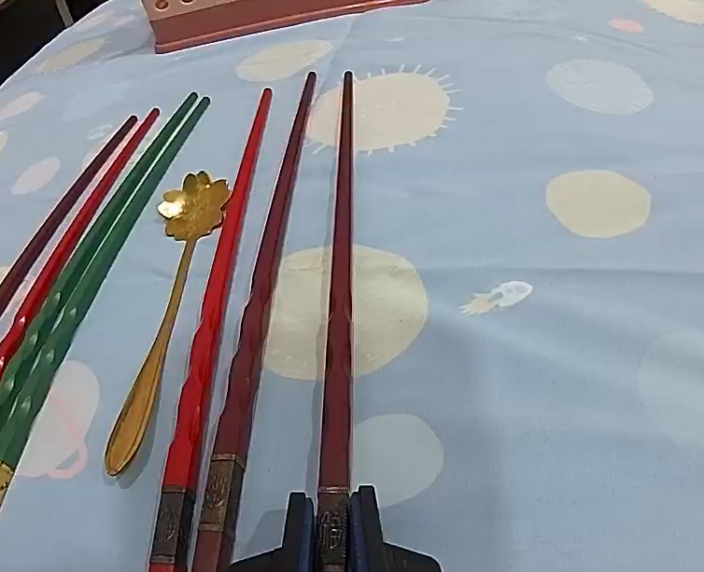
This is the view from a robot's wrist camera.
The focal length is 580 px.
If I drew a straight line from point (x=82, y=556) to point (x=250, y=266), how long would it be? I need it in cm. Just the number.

10.2

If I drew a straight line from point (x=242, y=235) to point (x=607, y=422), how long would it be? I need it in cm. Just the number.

13.1

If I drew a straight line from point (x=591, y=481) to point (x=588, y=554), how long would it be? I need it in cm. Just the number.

1.7

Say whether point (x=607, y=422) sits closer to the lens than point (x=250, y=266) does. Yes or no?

Yes

